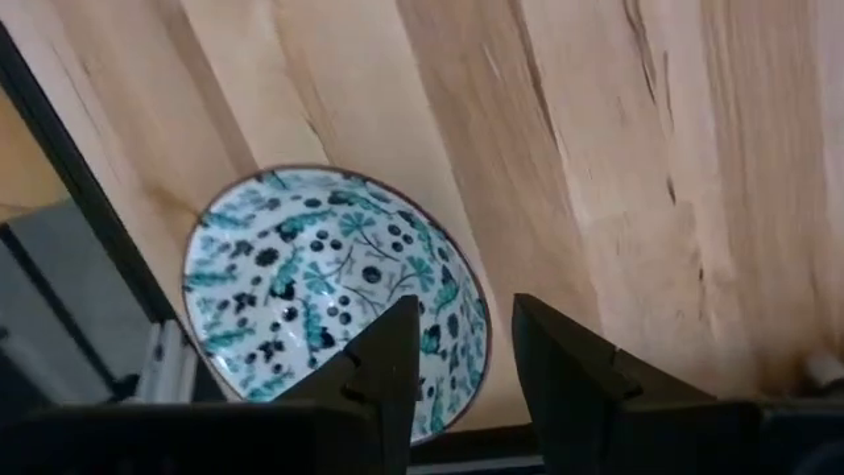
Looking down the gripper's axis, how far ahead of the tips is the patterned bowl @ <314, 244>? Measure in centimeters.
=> 10.2 cm
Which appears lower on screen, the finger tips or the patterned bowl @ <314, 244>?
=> The finger tips
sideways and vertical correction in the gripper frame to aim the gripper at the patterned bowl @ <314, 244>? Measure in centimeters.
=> Left by 6.9 cm and down by 2.2 cm
